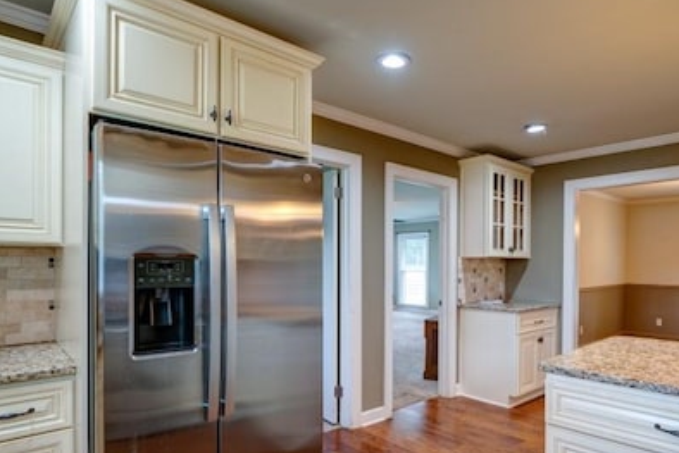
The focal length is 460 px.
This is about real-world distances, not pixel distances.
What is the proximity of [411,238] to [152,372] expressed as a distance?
824 cm

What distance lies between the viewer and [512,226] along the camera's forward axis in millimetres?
4380

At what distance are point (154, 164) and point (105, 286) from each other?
0.45 m

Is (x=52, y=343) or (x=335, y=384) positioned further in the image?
(x=335, y=384)

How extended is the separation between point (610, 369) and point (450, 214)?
274 cm

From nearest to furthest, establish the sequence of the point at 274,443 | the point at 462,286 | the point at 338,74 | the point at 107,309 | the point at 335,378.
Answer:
1. the point at 107,309
2. the point at 274,443
3. the point at 338,74
4. the point at 335,378
5. the point at 462,286

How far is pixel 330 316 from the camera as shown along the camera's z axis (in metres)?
3.47

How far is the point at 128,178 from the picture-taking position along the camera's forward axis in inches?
65.5

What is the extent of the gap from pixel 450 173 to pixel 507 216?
0.70 metres

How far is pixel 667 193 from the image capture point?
20.5 feet

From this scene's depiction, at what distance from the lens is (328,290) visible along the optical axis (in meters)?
3.50

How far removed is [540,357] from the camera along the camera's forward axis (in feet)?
13.4

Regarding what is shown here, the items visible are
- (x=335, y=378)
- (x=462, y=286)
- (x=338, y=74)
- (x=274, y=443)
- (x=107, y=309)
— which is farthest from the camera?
(x=462, y=286)

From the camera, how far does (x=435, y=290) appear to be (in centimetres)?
910

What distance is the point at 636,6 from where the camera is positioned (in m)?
1.90

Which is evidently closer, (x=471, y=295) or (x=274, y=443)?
(x=274, y=443)

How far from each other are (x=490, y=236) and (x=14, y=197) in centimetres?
345

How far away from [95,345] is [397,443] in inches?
89.3

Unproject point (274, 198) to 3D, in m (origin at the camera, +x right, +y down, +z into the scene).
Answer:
(-0.26, -0.11, 2.01)

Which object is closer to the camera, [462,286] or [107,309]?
[107,309]

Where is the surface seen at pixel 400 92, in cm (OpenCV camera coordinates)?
(41, -84, 297)

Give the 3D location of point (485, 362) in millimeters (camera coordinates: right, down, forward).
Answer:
(1364, 1271, 4045)

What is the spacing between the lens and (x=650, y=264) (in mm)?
6802
